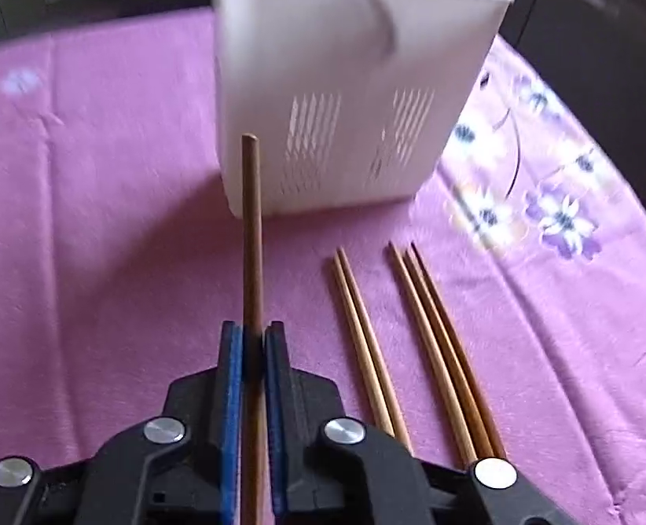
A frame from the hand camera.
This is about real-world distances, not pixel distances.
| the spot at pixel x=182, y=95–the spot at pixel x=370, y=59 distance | 0.194 m. |
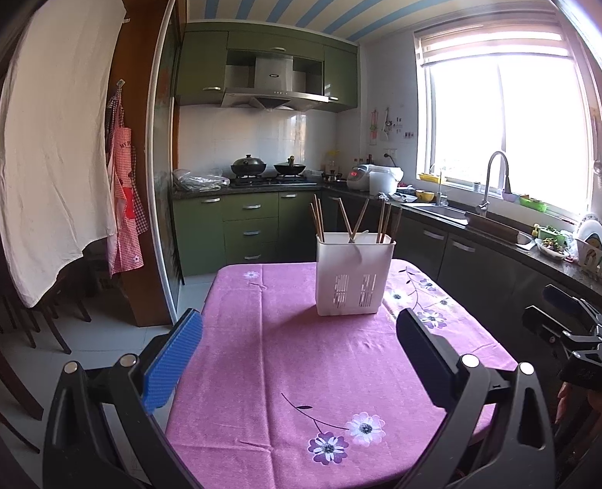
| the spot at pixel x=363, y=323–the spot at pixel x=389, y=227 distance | 1.028 m. |
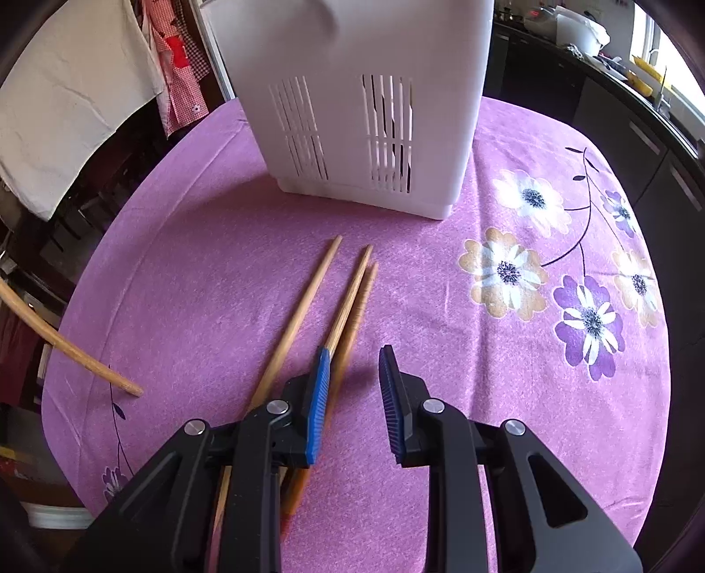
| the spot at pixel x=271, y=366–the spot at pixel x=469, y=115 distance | 0.159 m. |
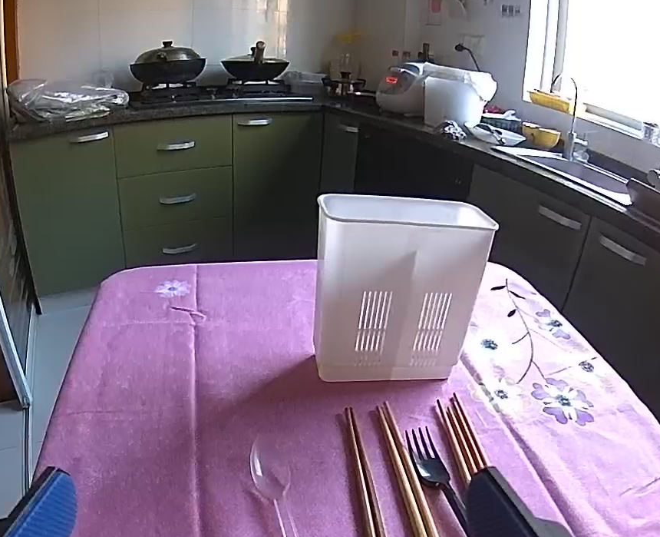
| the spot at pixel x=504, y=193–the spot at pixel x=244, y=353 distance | 0.964 m. |
